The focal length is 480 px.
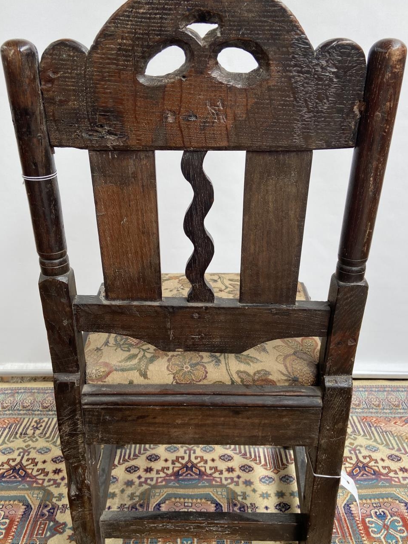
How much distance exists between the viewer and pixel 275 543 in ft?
4.44

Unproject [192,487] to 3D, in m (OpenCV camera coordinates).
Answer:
(-0.04, 0.69, 1.53)

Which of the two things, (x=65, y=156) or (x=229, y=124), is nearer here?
(x=229, y=124)

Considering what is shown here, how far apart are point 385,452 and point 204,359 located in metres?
0.96

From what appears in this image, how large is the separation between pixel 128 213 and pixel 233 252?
1.05m

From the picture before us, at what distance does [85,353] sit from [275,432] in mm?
456

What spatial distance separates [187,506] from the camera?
1468 millimetres

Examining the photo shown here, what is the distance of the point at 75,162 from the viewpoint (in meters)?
1.67

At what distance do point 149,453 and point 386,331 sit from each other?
1082mm

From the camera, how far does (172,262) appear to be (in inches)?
74.1

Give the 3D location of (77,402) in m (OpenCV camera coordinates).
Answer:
(-0.26, 0.27, 1.00)

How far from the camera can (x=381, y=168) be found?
805 mm

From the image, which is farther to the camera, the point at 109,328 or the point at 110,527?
the point at 110,527

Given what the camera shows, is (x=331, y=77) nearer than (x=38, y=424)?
Yes

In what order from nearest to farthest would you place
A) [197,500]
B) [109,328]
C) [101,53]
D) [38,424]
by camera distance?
[101,53], [109,328], [197,500], [38,424]

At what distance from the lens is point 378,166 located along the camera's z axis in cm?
80

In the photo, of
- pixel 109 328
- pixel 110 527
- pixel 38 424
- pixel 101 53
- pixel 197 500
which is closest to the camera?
pixel 101 53

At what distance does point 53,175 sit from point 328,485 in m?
0.89

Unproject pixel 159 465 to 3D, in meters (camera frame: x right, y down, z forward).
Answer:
(-0.15, 0.65, 1.62)

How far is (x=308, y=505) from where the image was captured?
1161 mm

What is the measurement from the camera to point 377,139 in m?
0.78

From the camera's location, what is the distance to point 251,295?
0.91 m

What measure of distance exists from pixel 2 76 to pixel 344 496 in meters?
1.72
